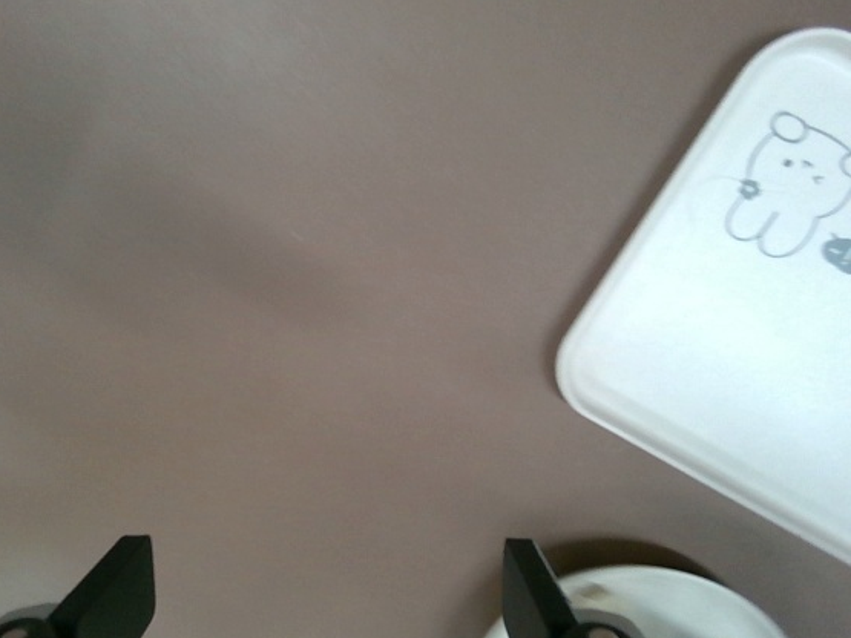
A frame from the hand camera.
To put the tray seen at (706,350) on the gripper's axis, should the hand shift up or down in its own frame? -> up
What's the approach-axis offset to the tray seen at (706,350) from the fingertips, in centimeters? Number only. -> 16.3
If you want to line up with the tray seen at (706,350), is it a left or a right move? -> right
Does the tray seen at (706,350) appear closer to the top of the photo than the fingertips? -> yes
